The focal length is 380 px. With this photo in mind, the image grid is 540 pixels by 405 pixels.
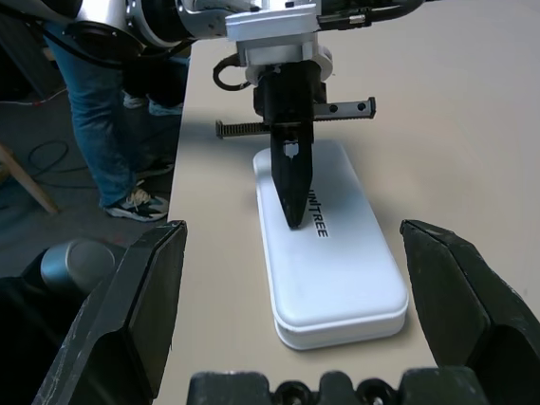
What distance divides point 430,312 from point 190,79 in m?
0.50

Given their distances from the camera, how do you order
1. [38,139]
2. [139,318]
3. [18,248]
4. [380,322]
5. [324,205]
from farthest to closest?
[38,139] > [18,248] > [324,205] > [380,322] > [139,318]

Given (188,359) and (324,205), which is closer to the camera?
(188,359)

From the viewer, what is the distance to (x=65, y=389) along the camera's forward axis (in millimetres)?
61

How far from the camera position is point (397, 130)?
0.39 m

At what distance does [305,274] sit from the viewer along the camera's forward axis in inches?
9.97

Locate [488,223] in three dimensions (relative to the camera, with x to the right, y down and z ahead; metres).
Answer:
(0.164, 0.016, 0.281)

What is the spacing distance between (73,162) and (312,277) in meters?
1.65

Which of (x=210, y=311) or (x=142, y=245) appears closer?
(x=142, y=245)

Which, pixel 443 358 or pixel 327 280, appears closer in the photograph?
pixel 443 358

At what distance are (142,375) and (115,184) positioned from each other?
1259 millimetres

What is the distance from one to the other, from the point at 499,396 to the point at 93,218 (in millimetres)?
1434

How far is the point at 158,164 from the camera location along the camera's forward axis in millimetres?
1431

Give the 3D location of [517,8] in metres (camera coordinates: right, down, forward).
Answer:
(0.410, -0.322, 0.625)

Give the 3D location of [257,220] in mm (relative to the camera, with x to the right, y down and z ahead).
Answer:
(-10, 15, 309)

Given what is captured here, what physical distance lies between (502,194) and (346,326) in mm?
182

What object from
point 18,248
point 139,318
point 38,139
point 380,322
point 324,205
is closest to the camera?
point 139,318

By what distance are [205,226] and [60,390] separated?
0.822 feet

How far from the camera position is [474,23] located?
1.950ft

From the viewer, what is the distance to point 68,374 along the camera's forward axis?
0.208 feet

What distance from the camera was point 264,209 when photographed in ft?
0.98

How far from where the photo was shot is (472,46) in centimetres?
53.0

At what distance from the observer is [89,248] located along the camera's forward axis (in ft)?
1.55
